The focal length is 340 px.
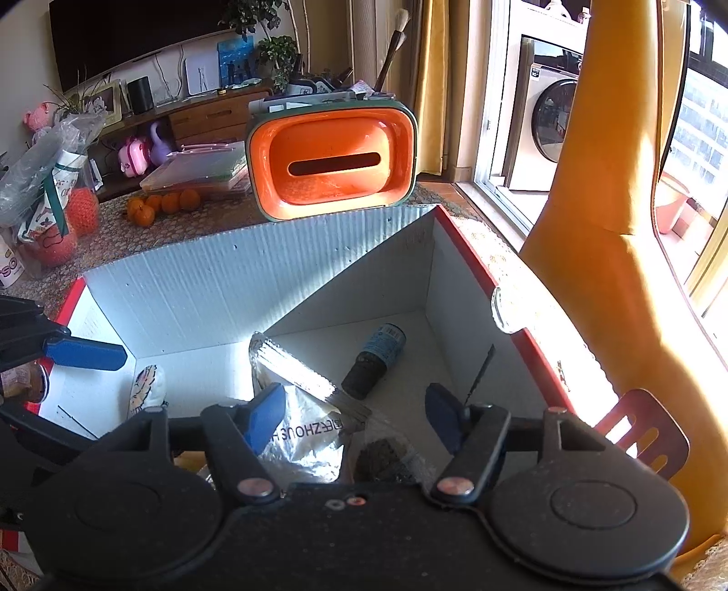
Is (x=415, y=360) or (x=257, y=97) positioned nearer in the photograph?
(x=415, y=360)

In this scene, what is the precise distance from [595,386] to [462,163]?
146.1 cm

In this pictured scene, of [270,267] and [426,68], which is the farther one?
[426,68]

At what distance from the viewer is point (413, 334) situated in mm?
282

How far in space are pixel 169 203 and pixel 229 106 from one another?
1.22 metres

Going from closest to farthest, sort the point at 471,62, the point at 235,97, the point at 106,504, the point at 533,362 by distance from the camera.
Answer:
the point at 106,504, the point at 533,362, the point at 471,62, the point at 235,97

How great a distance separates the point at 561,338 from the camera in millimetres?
274

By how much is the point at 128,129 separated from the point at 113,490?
208.5 centimetres

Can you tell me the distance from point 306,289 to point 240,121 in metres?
1.52

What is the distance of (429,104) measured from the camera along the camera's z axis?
50.07 inches

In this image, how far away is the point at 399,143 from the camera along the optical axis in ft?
1.13

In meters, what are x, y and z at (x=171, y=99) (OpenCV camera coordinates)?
(-1.066, -1.212, 1.448)

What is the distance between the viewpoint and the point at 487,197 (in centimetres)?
143.6

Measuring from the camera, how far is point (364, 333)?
0.28m

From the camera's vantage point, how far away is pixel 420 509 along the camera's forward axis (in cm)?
5.1

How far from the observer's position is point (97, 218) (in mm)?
453

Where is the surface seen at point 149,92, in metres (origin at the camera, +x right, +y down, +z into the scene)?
(-1.165, -1.217, 1.331)

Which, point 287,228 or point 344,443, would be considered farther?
point 287,228

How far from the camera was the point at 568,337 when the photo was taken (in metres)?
0.27

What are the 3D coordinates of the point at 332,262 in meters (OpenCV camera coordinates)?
(-0.018, -0.035, 0.245)

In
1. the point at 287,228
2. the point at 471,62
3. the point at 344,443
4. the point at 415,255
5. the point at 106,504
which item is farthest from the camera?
the point at 471,62

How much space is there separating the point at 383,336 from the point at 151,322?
0.621 ft

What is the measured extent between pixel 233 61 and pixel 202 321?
1.85 m
